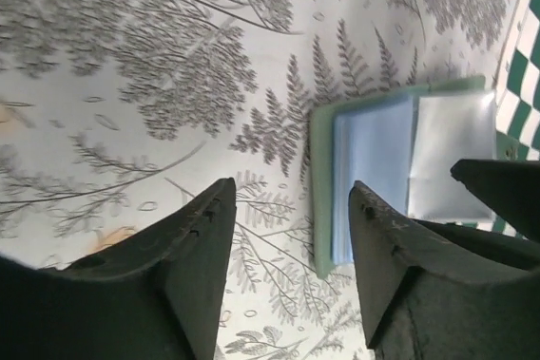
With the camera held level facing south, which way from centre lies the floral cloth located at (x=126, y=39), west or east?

east

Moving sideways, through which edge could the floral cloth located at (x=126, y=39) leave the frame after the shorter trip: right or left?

left

